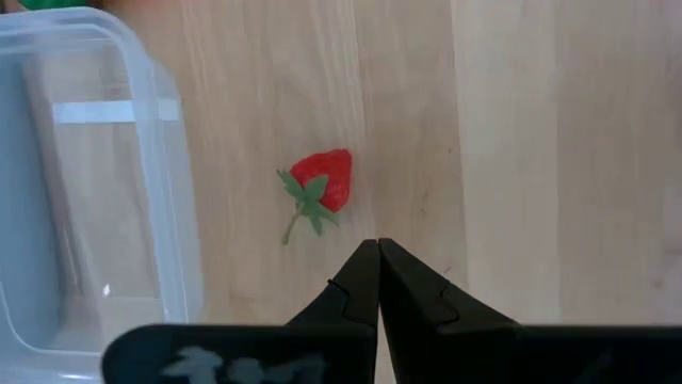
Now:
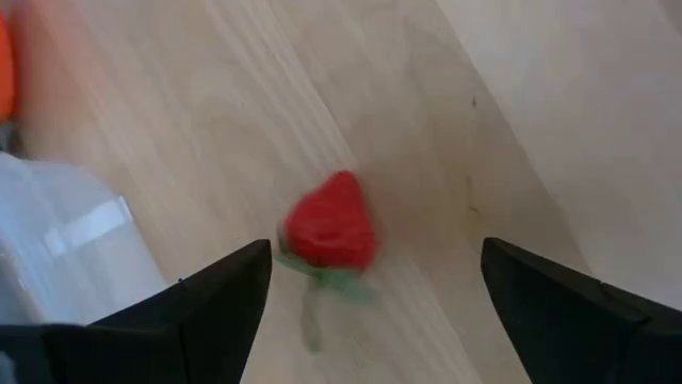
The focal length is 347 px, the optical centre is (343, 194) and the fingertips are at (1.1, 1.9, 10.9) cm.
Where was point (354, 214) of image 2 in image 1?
[342, 178]
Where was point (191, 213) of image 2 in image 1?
[234, 136]
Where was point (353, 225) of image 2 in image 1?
[339, 184]
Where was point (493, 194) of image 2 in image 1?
[437, 207]
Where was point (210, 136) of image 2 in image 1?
[273, 89]
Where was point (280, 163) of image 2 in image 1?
[314, 127]
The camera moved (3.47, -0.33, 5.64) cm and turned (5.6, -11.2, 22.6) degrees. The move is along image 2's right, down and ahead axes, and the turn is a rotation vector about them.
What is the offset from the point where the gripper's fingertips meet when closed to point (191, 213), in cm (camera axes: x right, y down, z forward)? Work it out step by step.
In image 1: (234, 136)
Lens distortion: small
Corrected for the turn = (234, 136) rotated by (-5.6, 11.2, -22.6) degrees = (297, 202)
Parallax in x = 297 - 191 = 106 px
Pixels from centre = 297 - 343 = -46 px
Depth = (focal length · move right - pixels from centre · move ahead) / parallax = (347 · 3.47 - (-46) · 5.64) / 106 = (1204.09 - (-259.44)) / 106 = 1463.53 / 106 = 13.8 cm
Right of the camera = (x - centre x) · depth / focal length = (191 - 343) · 13.8 / 347 = -6.0 cm
Down from the camera = (y - centre y) · depth / focal length = (213 - 194) · 13.8 / 347 = 0.8 cm
Offset = (right, down, depth) - fingertips = (-6.0, 0.8, 13.8) - (1.1, 1.9, 10.9) = (-7.1, -1.1, 2.9) cm
If I closed now, would that point be between the fingertips? no
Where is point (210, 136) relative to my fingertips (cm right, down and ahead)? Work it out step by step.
In image 1: (273, 89)
Lens distortion: small
Corrected for the turn = (273, 89) rotated by (-5.6, 11.2, -22.6) degrees = (314, 147)
Parallax in x = 314 - 210 = 104 px
Pixels from centre = 314 - 343 = -29 px
Depth = (focal length · move right - pixels from centre · move ahead) / parallax = (347 · 3.47 - (-29) · 5.64) / 104 = (1204.09 - (-163.56)) / 104 = 1367.65 / 104 = 13.2 cm
Right of the camera = (x - centre x) · depth / focal length = (210 - 343) · 13.2 / 347 = -5.1 cm
Down from the camera = (y - centre y) · depth / focal length = (136 - 194) · 13.2 / 347 = -2.2 cm
Offset = (right, down, depth) - fingertips = (-5.1, -2.2, 13.2) - (1.1, 1.9, 10.9) = (-6.2, -4.1, 2.3) cm
If I closed now, would that point be between the fingertips? no
